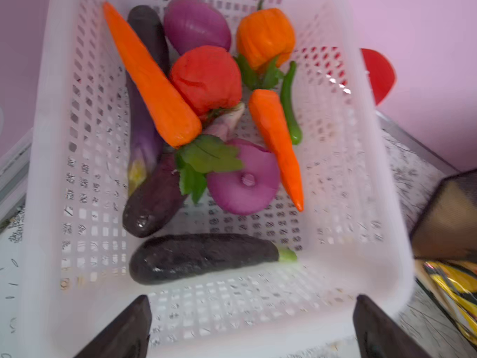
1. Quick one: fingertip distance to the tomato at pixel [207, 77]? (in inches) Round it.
7 inches
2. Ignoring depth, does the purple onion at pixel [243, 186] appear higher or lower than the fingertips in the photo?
higher
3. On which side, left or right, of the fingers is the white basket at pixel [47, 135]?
left
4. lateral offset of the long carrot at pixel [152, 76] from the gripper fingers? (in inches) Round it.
3 inches to the left
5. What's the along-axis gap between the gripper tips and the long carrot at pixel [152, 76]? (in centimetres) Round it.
16 centimetres
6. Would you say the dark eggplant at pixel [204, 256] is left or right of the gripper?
left
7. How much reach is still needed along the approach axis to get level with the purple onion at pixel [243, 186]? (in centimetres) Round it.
13 centimetres
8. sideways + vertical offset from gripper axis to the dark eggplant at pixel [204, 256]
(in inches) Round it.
2 inches to the left, then 3 inches down
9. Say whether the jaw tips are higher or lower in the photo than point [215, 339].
higher
